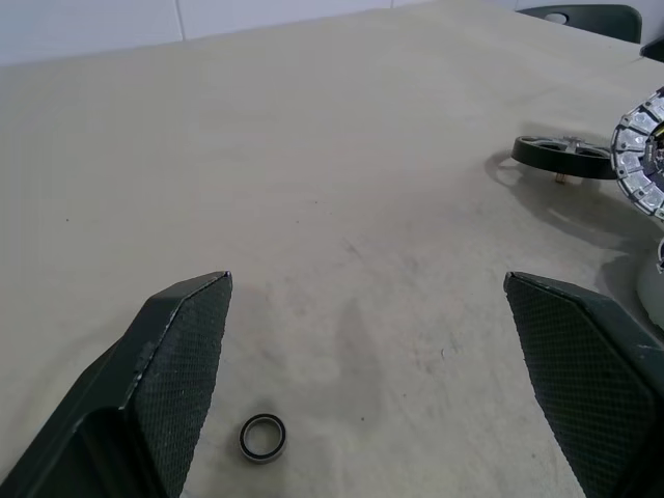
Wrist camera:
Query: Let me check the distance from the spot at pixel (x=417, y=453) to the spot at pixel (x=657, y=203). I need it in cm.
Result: 20.9 centimetres.
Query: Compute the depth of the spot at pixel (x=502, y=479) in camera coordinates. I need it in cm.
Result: 16.1 centimetres.
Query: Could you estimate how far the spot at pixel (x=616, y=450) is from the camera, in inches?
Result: 2.5 inches.
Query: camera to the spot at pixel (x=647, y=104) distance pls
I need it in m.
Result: 0.261 metres.
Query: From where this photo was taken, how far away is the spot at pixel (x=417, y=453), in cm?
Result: 17.0 centimetres.
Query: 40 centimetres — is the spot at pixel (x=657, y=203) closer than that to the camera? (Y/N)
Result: Y.
